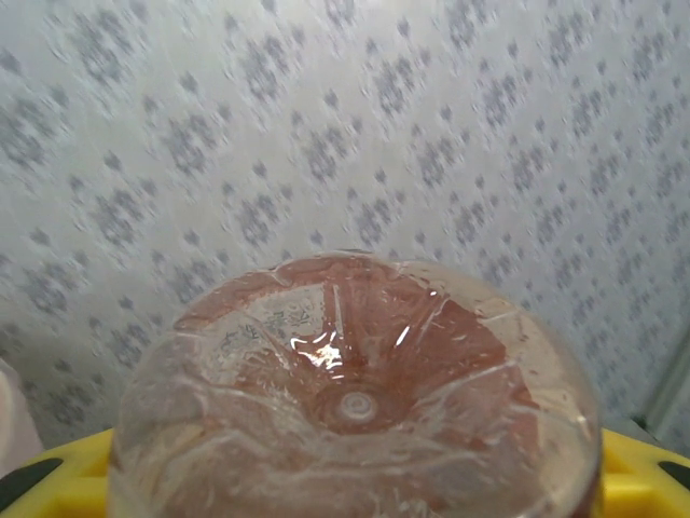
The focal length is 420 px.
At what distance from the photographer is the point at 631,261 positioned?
58.9 cm

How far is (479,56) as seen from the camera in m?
0.39

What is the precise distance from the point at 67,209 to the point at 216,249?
0.12 metres

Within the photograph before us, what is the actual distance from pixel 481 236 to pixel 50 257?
0.42 metres

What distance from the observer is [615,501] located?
58mm

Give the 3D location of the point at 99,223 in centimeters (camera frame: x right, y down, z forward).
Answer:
(-20.9, -3.0, 35.0)

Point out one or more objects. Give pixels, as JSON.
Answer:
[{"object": "copper-tinted bottle", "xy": [356, 378]}]

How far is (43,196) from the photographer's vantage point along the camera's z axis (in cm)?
32.8

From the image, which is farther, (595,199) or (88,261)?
(595,199)

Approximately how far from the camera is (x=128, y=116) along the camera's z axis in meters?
0.32

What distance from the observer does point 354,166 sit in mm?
400

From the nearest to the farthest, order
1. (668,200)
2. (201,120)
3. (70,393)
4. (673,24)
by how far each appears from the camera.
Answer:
(201,120)
(70,393)
(673,24)
(668,200)

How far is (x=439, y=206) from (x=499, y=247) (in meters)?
0.11

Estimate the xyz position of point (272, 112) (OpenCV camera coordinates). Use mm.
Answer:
(-66, -124, 356)

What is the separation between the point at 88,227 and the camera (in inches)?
13.72

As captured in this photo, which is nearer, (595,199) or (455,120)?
(455,120)

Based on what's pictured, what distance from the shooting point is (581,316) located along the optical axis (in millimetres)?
606

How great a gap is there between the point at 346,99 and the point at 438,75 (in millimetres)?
91
